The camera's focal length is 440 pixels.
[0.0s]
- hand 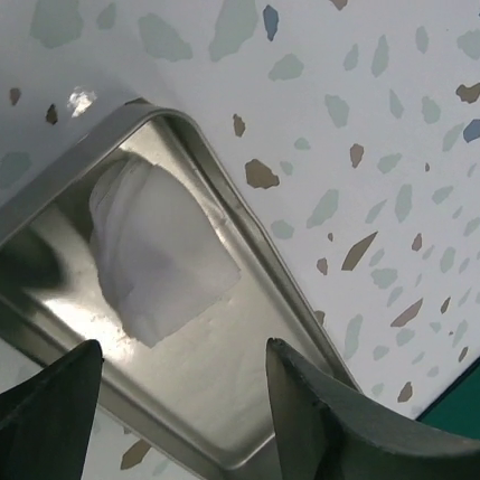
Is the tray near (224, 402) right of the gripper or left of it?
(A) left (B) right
B
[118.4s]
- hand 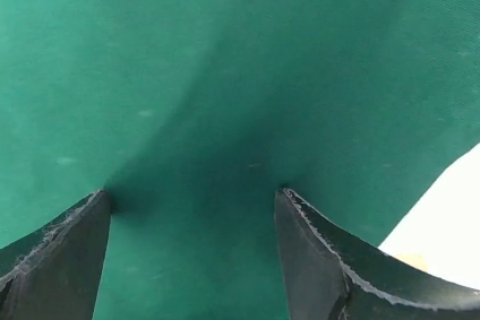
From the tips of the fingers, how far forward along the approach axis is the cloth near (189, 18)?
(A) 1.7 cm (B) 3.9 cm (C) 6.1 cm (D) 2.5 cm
B
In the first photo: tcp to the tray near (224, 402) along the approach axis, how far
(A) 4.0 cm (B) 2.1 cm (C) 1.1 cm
B
